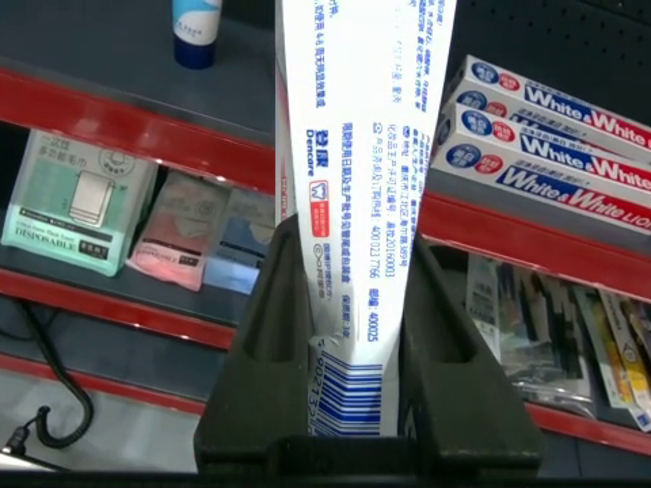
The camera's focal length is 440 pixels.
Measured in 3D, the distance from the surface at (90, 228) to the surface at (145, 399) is 0.519 m.
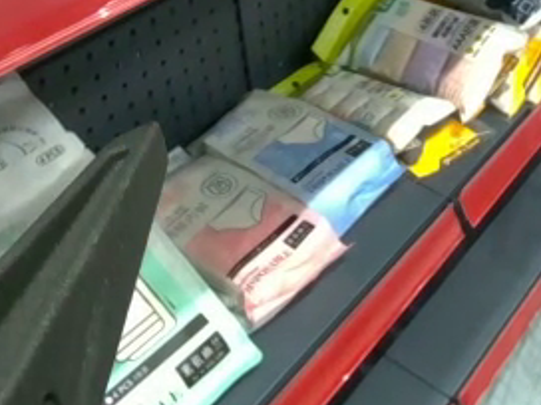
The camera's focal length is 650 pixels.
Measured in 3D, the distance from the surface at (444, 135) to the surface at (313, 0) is 0.259 m.
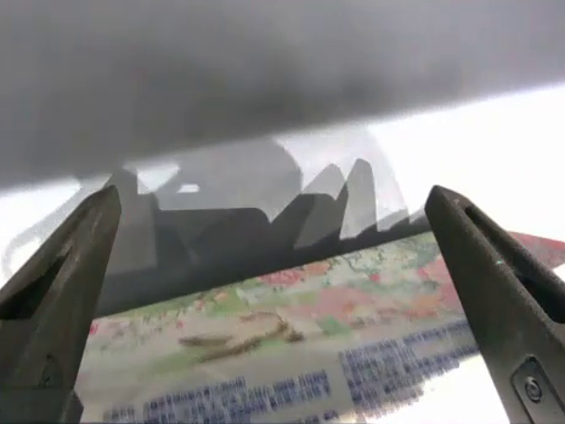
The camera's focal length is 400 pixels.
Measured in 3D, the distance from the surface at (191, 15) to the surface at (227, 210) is 0.080 m.
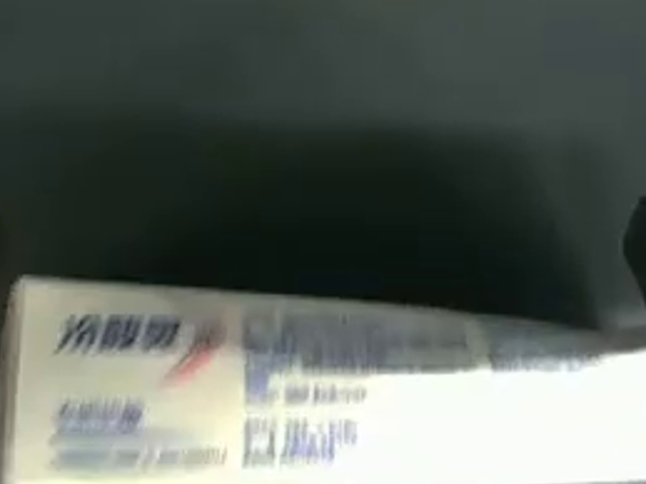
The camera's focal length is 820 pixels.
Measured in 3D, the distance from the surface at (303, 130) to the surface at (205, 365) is 0.117 m.
